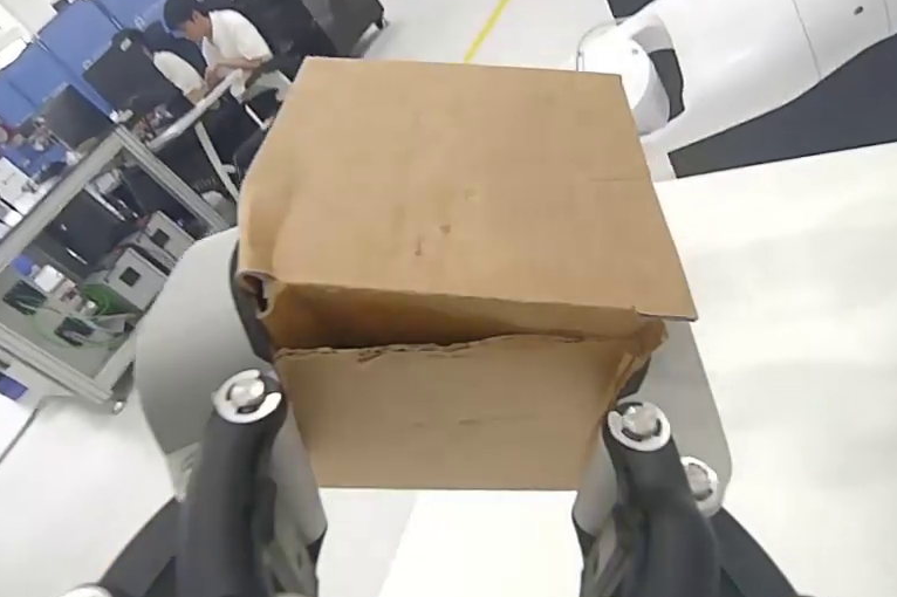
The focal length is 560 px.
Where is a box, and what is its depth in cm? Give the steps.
Position in the image: (460, 266)
Edges: (240, 270), (685, 280)
Size in the image = sqrt((685 - 240)^2 + (280 - 270)^2) = 445 px
Physical size: about 7.9 cm
Depth = focal length * physical size / size in the image = 560 * 7.9 / 445 = 9.9 cm
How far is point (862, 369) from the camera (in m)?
0.488
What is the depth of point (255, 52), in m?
3.292
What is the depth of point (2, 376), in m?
3.653
